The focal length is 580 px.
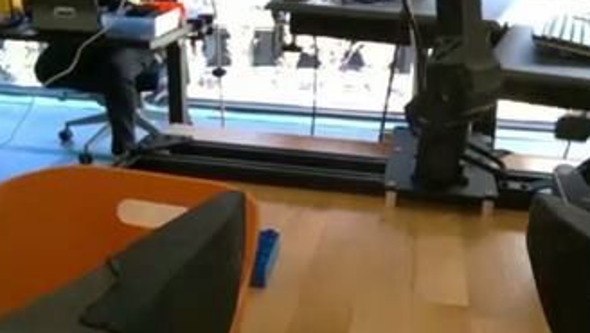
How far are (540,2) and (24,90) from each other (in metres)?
3.06

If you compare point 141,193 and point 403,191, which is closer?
point 141,193

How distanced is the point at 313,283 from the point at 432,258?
0.12 m

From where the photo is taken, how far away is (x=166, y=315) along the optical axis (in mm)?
74

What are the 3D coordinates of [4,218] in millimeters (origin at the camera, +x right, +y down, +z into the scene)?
(-195, 34, 409)

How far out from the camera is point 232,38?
330.3cm

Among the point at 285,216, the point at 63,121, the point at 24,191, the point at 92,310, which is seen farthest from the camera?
the point at 63,121

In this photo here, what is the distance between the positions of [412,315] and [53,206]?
0.28 m

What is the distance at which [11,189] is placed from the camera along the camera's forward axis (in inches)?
16.17

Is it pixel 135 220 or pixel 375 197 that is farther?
pixel 375 197

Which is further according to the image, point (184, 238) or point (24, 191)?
point (24, 191)

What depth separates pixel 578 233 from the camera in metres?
0.09

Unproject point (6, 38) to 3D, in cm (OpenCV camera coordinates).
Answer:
(-94.3, -42.2, 193.3)

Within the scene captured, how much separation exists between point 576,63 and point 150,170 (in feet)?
2.50

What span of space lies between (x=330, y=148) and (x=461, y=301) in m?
0.30

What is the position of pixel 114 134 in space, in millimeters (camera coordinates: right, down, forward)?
(-776, -145, 2564)

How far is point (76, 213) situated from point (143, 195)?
5.1 centimetres

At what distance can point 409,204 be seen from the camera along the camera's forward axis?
642mm

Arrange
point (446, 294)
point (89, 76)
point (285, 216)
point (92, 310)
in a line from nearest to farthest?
point (92, 310) < point (446, 294) < point (285, 216) < point (89, 76)

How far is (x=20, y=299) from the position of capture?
0.43 meters

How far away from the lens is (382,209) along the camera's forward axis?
2.063ft

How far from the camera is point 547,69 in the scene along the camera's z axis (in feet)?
3.15

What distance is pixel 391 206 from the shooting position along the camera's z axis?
637mm
